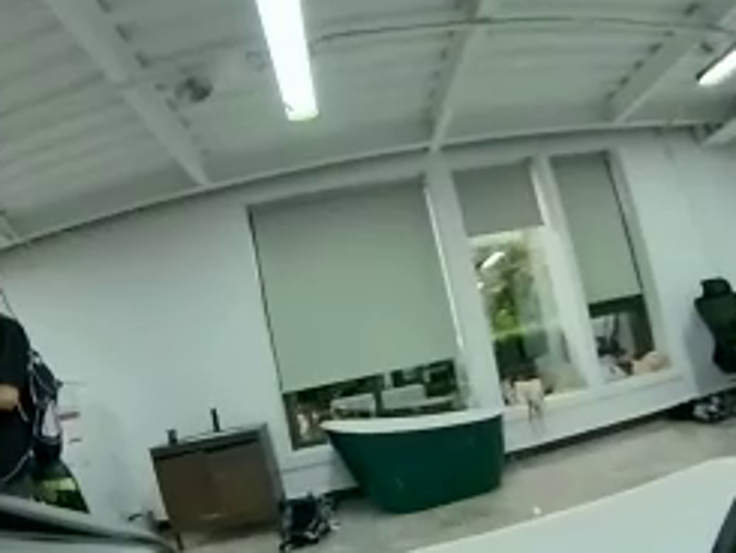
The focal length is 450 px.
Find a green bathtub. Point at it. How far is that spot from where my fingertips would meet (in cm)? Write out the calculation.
Where the fingertips would meet: at (348, 548), depth ≈ 10.7 cm
Green bathtub: at (434, 458), depth ≈ 283.5 cm
Forward = object depth − fingertip depth = 283.5 − 10.7 = 272.8 cm
Right of the fingertips ≈ 37.4 cm
Down from the fingertips ≈ 73.9 cm
Straight-line distance = √(forward² + right² + down²) = √(272.8² + 37.4² + 73.9²) = 285.1 cm
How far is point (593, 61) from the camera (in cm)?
290.5
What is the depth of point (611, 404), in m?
3.576
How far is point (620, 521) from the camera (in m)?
0.996
